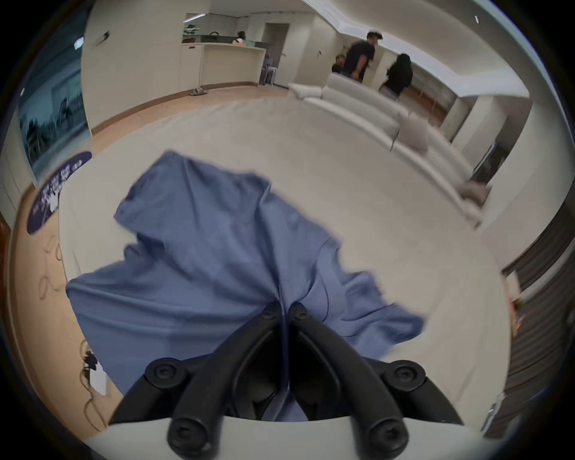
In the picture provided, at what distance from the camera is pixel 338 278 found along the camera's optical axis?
17.6 cm

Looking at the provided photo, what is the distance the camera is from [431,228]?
1.211 feet

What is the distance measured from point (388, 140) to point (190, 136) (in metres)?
1.998

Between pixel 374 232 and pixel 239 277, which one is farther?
pixel 374 232

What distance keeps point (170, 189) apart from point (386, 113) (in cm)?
240.7

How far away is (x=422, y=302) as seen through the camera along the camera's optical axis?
220 millimetres

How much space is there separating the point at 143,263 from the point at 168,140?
13.18 inches

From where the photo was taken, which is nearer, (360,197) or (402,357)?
(402,357)

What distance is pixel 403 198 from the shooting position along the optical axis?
0.403 meters

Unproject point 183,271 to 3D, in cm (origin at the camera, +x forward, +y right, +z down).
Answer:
(13.7, -9.7, 3.8)

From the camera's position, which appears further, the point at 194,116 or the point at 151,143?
the point at 194,116

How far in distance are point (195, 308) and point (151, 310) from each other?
0.045 metres

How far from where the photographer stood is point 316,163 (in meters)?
0.367

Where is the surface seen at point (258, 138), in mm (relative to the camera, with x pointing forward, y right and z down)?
(379, -73, -228)

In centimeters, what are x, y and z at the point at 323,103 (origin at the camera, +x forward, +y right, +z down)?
(172.6, 45.6, -160.3)

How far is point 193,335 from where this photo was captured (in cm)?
11.2

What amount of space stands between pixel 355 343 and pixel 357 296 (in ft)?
0.173

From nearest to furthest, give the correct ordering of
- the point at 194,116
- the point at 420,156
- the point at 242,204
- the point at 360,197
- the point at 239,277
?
the point at 239,277 → the point at 242,204 → the point at 360,197 → the point at 194,116 → the point at 420,156

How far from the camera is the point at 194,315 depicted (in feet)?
0.393

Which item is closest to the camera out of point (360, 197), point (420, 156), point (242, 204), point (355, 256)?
point (242, 204)

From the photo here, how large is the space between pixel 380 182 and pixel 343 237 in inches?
10.68

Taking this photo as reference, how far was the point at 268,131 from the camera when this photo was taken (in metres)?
0.420

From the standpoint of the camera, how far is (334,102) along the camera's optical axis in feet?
5.824
